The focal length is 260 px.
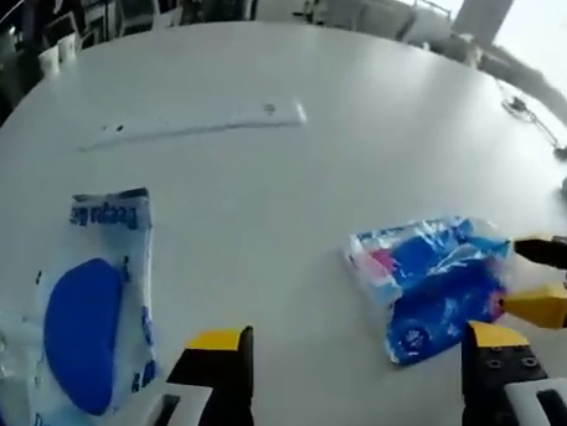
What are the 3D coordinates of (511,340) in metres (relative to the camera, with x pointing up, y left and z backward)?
(-0.049, -0.081, -0.061)

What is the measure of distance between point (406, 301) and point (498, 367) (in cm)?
11.0

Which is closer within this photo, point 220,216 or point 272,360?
point 272,360

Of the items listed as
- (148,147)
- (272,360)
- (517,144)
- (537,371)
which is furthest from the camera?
(517,144)

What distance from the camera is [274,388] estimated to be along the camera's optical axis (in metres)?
0.135

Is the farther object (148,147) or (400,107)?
(400,107)

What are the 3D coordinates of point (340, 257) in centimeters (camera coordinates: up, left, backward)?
(-3.4, -4.3, -19.5)

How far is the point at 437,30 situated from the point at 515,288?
82.08 inches

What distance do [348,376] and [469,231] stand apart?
168 millimetres

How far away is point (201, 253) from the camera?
0.621ft

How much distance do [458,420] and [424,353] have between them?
0.064 metres

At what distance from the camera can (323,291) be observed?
0.177 m

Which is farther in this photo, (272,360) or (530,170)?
(530,170)

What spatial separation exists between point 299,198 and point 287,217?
0.025 metres

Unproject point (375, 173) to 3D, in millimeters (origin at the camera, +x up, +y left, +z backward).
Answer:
(42, -94, -259)

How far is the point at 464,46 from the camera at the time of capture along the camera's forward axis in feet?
4.080

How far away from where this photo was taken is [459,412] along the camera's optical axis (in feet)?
0.376

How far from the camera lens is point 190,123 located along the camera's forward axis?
0.938ft

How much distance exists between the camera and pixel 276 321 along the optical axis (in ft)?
0.533

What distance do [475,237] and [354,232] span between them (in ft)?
0.364

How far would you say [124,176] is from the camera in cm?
23.0

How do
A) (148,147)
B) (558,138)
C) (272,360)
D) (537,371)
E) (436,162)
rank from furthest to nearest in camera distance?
(558,138)
(436,162)
(148,147)
(272,360)
(537,371)

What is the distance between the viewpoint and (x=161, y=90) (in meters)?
0.339
